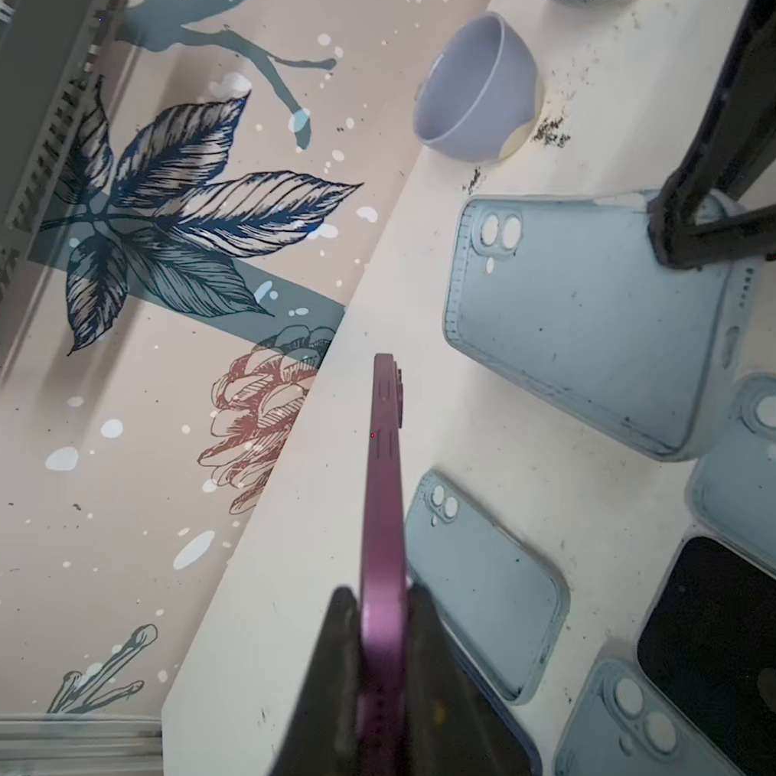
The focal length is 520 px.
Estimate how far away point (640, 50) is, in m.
0.395
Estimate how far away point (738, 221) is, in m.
0.138
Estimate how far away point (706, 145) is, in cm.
14.6
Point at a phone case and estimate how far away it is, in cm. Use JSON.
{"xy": [500, 595], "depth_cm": 33.6}
